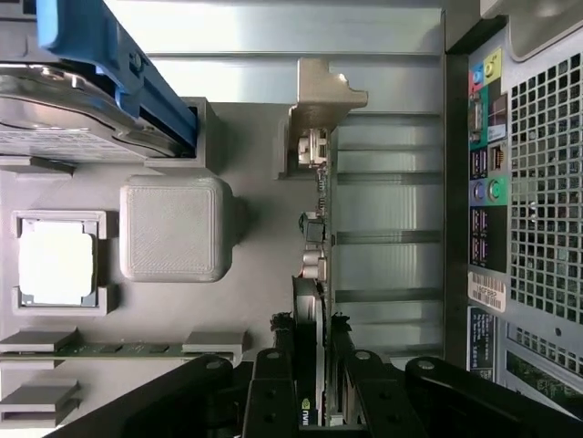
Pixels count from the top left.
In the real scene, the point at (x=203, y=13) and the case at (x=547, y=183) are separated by 22cm, point to point.
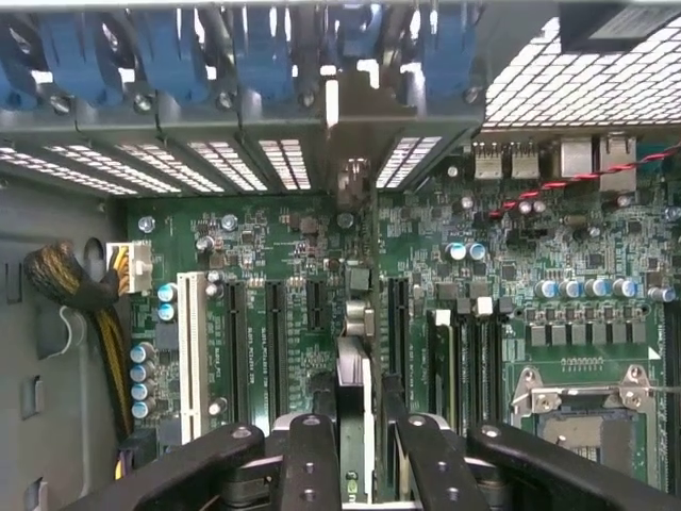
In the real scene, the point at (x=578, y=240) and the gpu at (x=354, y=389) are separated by 15cm, point to point.
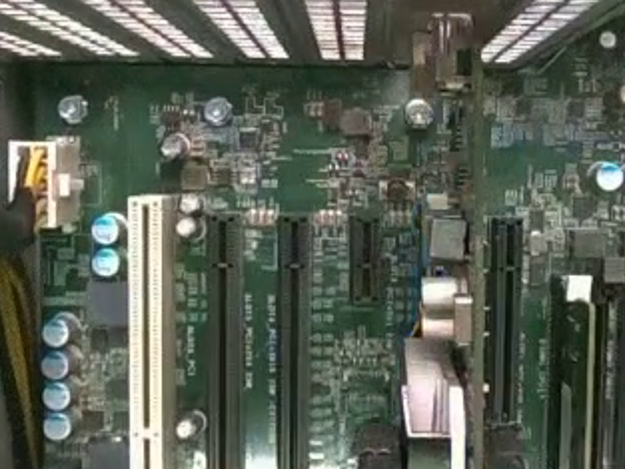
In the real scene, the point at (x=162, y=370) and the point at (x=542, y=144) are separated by 13cm, point to point.
